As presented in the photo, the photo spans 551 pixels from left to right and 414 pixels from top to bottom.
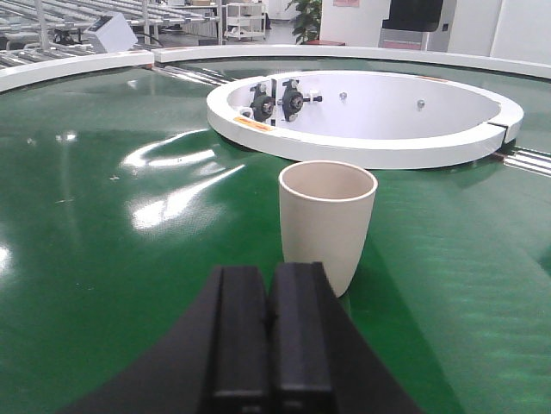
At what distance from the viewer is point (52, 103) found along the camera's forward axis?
0.891m

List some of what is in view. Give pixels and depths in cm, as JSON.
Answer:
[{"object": "cream cup", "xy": [328, 222], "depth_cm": 30.9}]

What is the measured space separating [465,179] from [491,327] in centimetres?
29.5

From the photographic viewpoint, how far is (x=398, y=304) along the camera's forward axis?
1.171 feet

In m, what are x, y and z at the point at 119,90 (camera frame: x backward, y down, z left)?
(-1.021, -0.233, 0.353)

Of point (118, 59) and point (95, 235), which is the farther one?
point (118, 59)

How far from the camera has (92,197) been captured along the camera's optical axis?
0.512 metres

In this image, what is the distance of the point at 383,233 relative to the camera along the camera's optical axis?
0.455 metres

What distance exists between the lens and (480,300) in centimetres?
36.4

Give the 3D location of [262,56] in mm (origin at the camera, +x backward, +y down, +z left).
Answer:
(-1548, -476, 18)

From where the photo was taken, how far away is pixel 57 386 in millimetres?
275

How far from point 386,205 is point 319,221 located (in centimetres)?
22.8

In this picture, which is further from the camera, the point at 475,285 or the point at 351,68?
the point at 351,68

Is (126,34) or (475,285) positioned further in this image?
(126,34)

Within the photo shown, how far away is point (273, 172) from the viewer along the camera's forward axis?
1.950 ft

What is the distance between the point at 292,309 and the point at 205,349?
0.89 inches

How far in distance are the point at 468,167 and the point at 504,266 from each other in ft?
0.833

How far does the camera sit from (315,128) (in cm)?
113.4
